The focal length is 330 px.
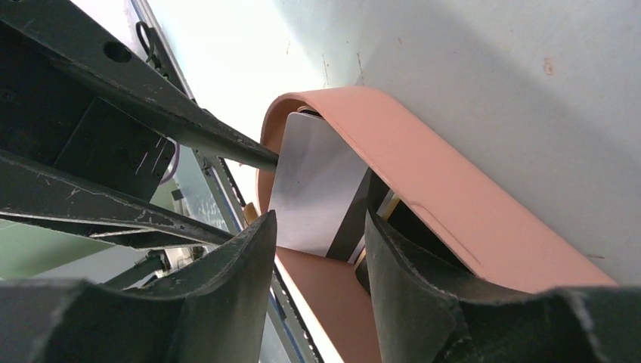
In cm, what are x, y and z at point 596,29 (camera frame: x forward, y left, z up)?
(7.8, -6.6, 3.7)

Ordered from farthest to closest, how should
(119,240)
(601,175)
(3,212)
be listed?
(119,240) → (3,212) → (601,175)

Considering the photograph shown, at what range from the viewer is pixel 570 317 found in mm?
32

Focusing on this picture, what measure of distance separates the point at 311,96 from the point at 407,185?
0.049 meters

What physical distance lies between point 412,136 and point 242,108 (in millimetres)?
216

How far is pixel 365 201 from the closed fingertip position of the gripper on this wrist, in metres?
0.023

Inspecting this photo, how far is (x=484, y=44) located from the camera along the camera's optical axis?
101mm

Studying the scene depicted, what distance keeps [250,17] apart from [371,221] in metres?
0.174

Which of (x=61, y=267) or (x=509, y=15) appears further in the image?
(x=61, y=267)

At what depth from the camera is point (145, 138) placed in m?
0.167

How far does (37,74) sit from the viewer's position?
0.413 feet

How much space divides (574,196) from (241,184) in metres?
0.338

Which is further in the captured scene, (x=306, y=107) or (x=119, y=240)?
(x=119, y=240)

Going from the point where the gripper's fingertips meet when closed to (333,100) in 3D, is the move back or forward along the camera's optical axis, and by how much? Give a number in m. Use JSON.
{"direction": "back", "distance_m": 0.030}

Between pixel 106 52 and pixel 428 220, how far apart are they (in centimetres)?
13.4

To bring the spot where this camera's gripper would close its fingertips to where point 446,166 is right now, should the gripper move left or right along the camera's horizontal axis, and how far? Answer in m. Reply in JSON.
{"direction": "right", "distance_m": 0.043}

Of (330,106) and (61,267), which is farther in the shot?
(61,267)

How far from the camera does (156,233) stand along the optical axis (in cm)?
16.0

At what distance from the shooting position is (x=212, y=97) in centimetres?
36.6

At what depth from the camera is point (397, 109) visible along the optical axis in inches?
5.15

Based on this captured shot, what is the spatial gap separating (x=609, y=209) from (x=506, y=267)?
0.034m

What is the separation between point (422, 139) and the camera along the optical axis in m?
0.118

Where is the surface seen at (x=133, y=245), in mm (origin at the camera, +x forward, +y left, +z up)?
(160, 94, -31)

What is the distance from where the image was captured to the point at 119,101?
139 millimetres

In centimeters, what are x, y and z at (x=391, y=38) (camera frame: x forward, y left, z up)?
(13.0, -2.7, 5.7)

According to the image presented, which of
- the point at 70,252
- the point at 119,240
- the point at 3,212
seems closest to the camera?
the point at 3,212

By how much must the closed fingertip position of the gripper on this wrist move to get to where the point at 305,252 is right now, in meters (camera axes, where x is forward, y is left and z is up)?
(0.028, 0.008, -0.022)
